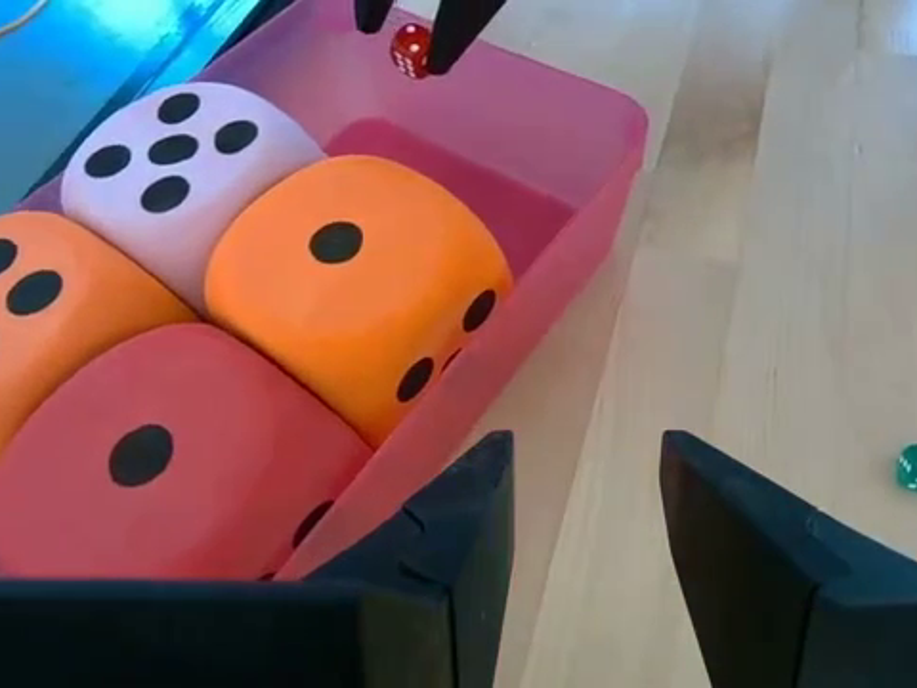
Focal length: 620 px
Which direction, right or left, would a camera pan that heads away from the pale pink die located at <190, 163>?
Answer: right
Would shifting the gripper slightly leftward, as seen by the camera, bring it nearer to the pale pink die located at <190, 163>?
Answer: yes
